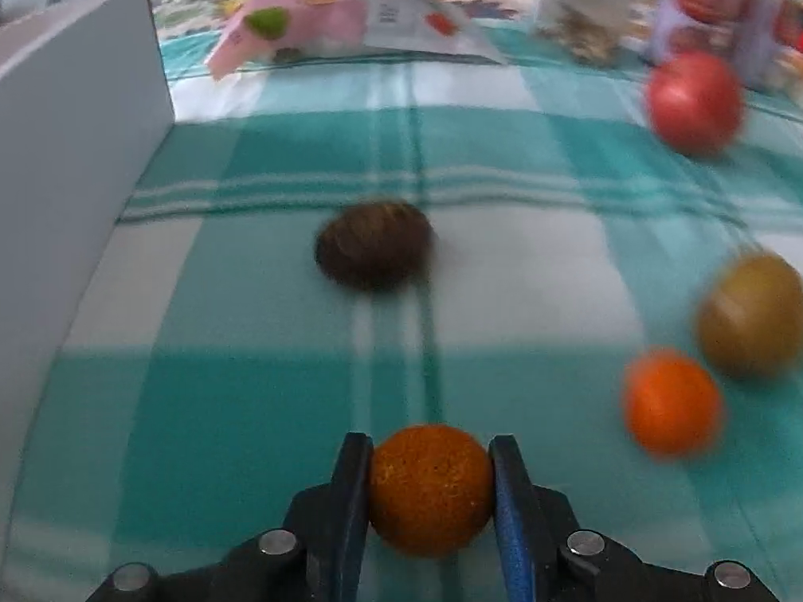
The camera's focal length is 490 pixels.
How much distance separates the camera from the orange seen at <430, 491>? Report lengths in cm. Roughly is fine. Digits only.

10

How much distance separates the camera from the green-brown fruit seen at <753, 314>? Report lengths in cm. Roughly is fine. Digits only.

13

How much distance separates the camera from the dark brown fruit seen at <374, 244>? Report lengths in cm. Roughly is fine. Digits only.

17

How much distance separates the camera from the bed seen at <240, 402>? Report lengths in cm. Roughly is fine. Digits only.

15

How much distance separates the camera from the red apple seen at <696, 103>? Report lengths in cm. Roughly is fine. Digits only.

23

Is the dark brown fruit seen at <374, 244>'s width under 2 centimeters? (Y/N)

N.

